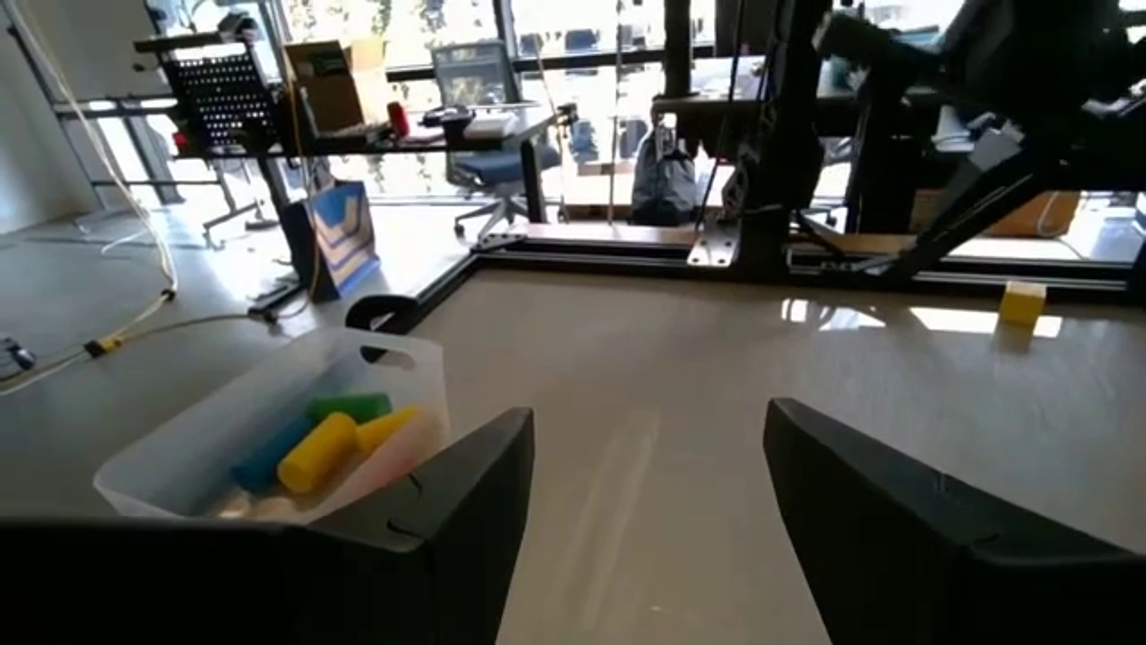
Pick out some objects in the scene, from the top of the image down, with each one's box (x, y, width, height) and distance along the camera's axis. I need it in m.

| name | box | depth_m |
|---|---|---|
| cardboard box | [286, 36, 104, 97] | 2.241 |
| office chair | [432, 41, 128, 197] | 3.337 |
| gray backpack | [630, 129, 67, 99] | 3.087 |
| yellow cube | [999, 281, 47, 47] | 0.532 |
| clear plastic bin | [93, 328, 358, 195] | 0.393 |
| yellow cylinder | [356, 407, 65, 48] | 0.433 |
| yellow cylinder | [278, 412, 78, 82] | 0.422 |
| blue cylinder | [231, 416, 86, 78] | 0.415 |

